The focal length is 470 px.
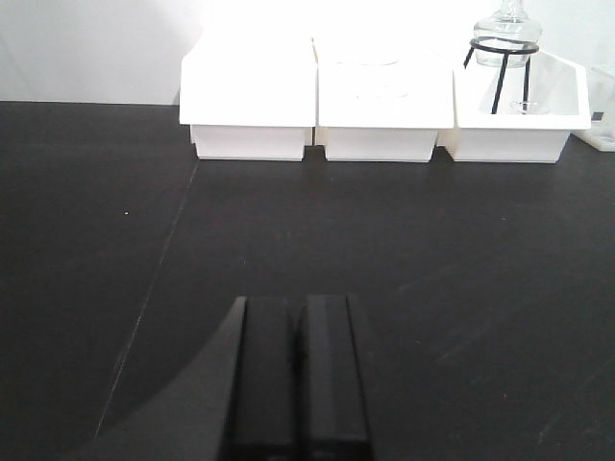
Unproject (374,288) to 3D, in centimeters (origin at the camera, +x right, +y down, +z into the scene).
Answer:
(6.2, 6.3, 37.7)

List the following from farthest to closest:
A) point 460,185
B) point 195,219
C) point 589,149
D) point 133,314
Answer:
point 589,149 > point 460,185 > point 195,219 > point 133,314

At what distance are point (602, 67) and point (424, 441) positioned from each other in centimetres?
74.9

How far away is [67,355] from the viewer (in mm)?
311

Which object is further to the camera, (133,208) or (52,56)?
(52,56)

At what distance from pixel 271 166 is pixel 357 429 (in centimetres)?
50.6

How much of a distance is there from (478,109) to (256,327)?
59.5 centimetres

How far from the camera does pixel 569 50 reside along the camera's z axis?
736 millimetres

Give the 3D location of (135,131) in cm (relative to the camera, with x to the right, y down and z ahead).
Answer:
(-21.8, -10.6, 65.1)

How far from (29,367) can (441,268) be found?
312mm

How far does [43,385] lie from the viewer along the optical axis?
292 mm

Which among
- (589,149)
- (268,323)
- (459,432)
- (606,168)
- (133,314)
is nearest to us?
(268,323)

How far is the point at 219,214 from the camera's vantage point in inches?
18.40

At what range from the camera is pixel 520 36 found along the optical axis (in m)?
0.565

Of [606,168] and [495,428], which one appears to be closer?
[495,428]

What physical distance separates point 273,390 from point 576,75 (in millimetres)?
623

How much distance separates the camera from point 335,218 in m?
0.468

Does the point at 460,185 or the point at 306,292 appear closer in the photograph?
the point at 306,292

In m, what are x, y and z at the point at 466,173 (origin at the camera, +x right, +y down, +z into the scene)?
(0.202, -0.042, 0.566)

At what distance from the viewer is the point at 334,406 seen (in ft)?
0.248

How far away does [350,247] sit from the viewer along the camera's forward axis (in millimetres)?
425

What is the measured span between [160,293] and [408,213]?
0.253 metres

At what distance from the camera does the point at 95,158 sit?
0.570 metres
